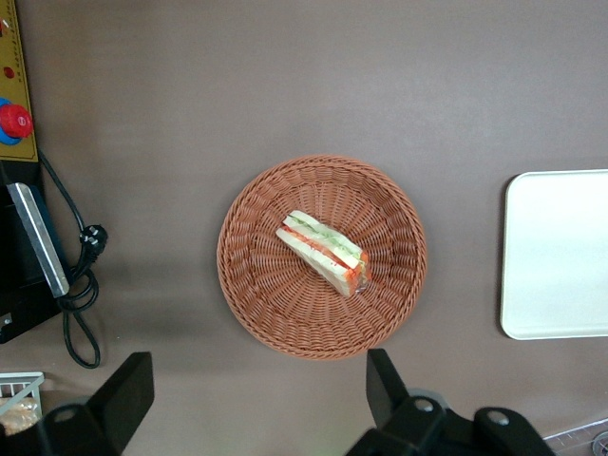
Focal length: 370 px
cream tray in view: yes
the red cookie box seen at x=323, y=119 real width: not in frame
